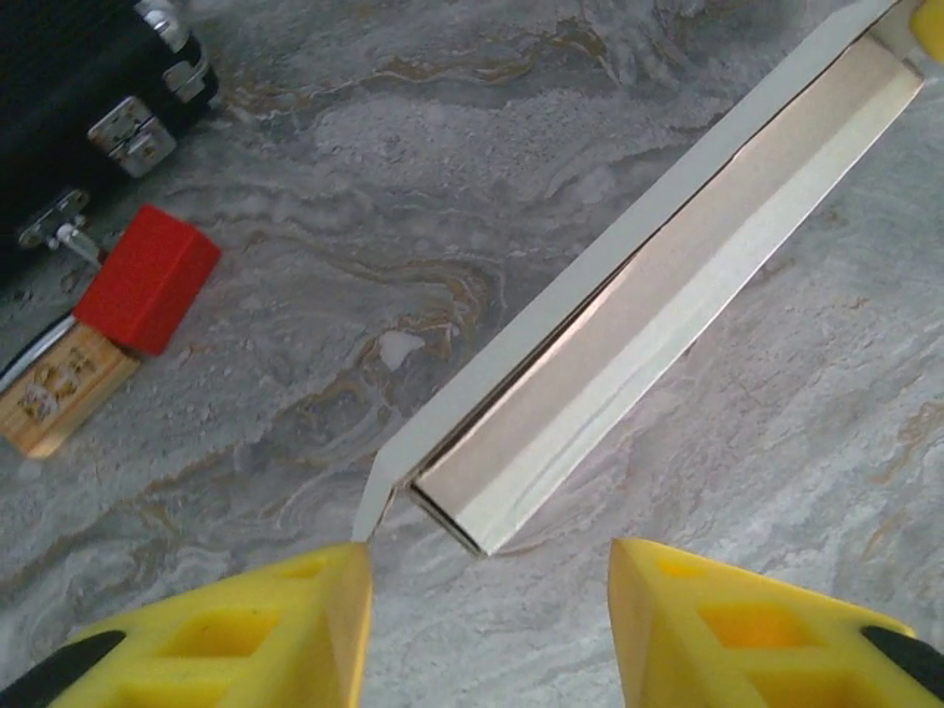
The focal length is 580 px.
**If the red block at pixel (158, 266) were pushed sideways toward the image's nearest edge, would it go left or right?**
Left.

**Gripper's leading side when heading for the metal latch at pixel (133, 136), camera view: left or right?**
Left.

